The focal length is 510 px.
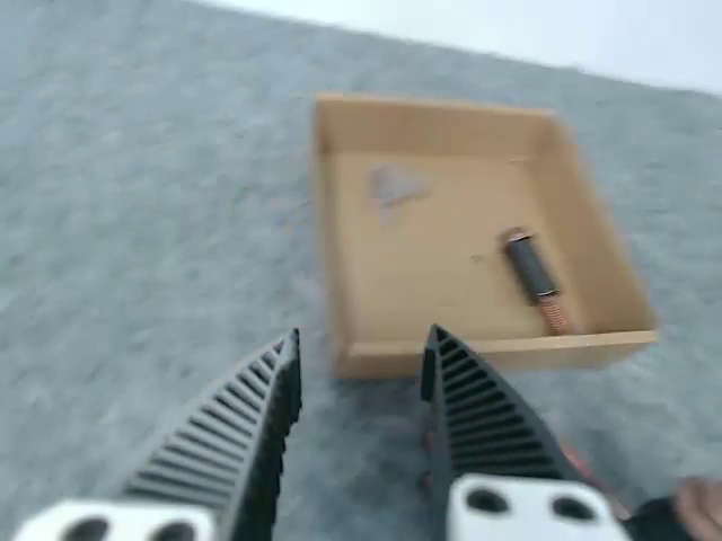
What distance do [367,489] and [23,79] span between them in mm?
303

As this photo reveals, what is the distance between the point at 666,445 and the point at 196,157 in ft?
0.925

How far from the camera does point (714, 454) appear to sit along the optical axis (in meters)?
0.239

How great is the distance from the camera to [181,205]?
10.65 inches

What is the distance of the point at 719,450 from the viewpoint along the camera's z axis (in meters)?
0.241

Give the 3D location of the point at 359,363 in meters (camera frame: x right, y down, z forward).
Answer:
(-0.001, 0.037, 0.211)

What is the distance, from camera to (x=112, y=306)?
0.237 meters

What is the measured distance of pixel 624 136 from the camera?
0.344 metres

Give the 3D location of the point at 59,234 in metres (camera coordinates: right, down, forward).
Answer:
(-0.149, -0.019, 0.252)

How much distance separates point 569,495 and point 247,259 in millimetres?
206

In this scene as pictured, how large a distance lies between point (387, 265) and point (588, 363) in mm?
109

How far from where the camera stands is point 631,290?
10.00 inches

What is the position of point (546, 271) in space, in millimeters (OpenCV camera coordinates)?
(97, -1, 267)

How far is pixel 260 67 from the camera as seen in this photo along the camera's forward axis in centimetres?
33.4

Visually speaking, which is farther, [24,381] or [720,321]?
[720,321]

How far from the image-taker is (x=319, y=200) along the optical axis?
248 millimetres

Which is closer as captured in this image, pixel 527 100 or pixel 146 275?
pixel 146 275

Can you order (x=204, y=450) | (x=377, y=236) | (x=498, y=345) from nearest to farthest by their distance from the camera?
(x=204, y=450)
(x=498, y=345)
(x=377, y=236)

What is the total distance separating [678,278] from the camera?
28.9cm

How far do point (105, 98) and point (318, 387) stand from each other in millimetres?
216

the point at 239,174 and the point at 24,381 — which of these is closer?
the point at 24,381

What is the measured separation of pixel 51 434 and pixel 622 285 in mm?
270

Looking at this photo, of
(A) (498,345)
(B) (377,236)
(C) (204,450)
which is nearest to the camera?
(C) (204,450)
